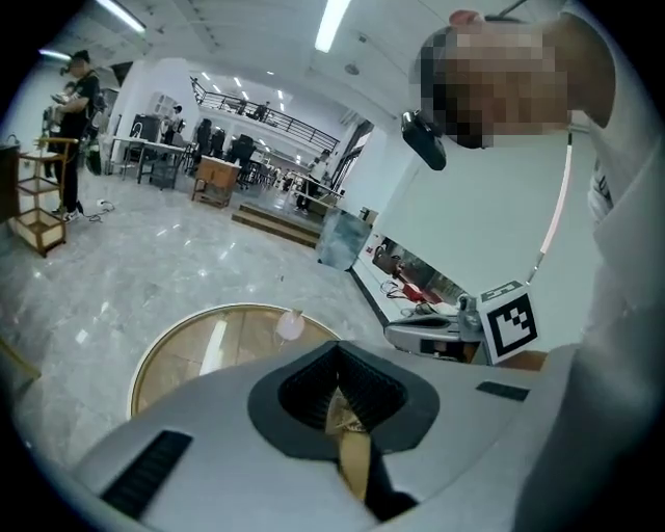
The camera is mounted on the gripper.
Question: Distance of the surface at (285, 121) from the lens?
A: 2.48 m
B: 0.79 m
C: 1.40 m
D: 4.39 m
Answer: D

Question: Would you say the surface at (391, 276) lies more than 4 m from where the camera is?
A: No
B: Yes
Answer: A

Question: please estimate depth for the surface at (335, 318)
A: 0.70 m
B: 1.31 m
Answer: B

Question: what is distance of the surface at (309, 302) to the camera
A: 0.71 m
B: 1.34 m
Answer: B

